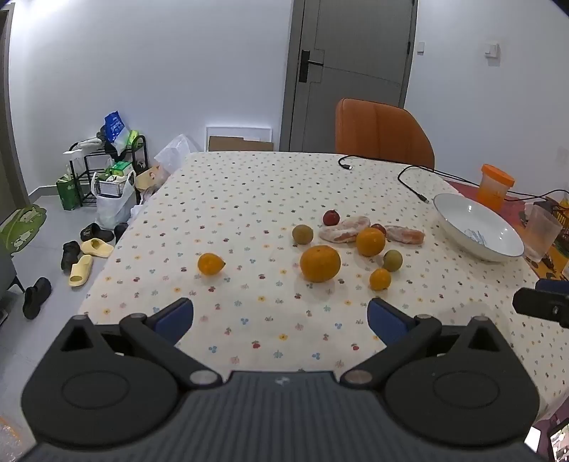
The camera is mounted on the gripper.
**Question:** Compare the true physical dimensions of the small fruit located at (210, 263) and the small orange located at (370, 241). Which is smaller?
A) the small fruit
B) the small orange
**Answer:** A

**Question:** Someone wants to drag the small fruit located at (210, 263) to the white bowl located at (479, 230). Do they drag it right or left in the picture?
A) right
B) left
**Answer:** A

**Question:** Can you tell me if the small orange located at (370, 241) is right or left of the white bowl located at (479, 230) in this shot?
A) left
B) right
**Answer:** A

**Question:** quick one: does the large orange located at (320, 262) move right or left to get to the white bowl located at (479, 230)?
A) left
B) right
**Answer:** B

**Question:** Considering only width, is the large orange located at (320, 262) too wide to pass between fingers opened to 100 millimeters?
A) Yes
B) No
**Answer:** B

**Question:** In comparison to the small fruit located at (210, 263), how is the white bowl located at (479, 230) placed relative to the camera: farther or closer?
A) closer
B) farther
**Answer:** B

**Question:** i need to know: does the large orange located at (320, 262) go farther from the camera or closer to the camera when it's moved to the white bowl located at (479, 230)?
A) farther
B) closer
**Answer:** A

